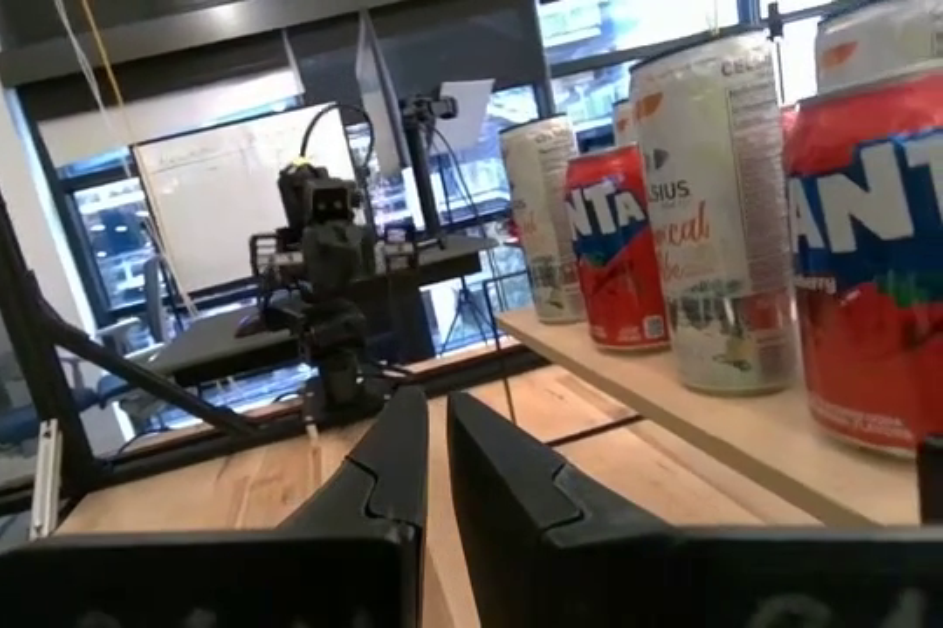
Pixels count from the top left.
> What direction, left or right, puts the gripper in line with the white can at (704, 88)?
Right.
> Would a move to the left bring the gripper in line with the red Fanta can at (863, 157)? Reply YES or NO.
NO.
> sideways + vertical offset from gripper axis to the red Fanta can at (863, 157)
Right 12.7 cm / up 4.1 cm.
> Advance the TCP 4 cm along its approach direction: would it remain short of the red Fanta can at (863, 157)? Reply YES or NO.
YES.
